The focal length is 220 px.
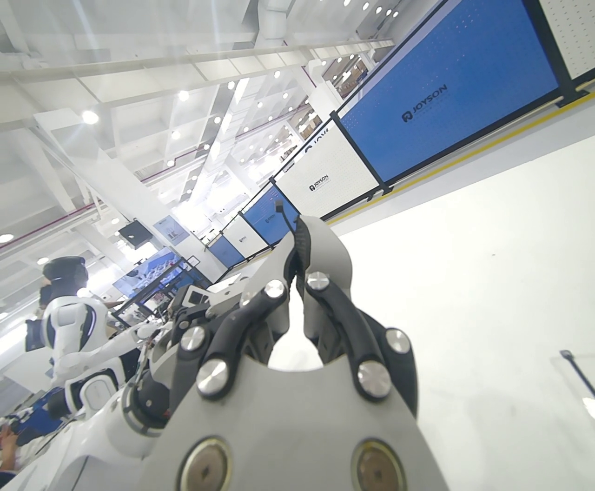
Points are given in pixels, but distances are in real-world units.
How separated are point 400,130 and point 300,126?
7795 mm

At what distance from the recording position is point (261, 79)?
23.752 feet

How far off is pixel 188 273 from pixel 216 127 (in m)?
6.304

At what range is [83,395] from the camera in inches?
44.08

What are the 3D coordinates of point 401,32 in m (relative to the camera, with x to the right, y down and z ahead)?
(3.910, -7.849, 8.205)

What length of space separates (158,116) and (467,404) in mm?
7879

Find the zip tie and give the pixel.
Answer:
(278, 206)

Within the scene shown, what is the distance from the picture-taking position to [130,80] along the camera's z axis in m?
4.754

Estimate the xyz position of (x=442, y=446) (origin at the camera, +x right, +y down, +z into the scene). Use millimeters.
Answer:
(116, 175, 171)

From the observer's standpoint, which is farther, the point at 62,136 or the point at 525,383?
the point at 62,136

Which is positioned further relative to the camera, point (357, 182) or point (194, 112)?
point (194, 112)

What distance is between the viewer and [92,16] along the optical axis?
4176 mm

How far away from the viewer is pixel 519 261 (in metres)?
0.249

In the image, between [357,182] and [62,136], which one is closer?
[357,182]

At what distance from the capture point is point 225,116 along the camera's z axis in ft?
24.385

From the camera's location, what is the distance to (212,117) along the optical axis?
7.210m

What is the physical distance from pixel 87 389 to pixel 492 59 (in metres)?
3.362

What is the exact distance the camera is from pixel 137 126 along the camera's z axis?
5.643 meters
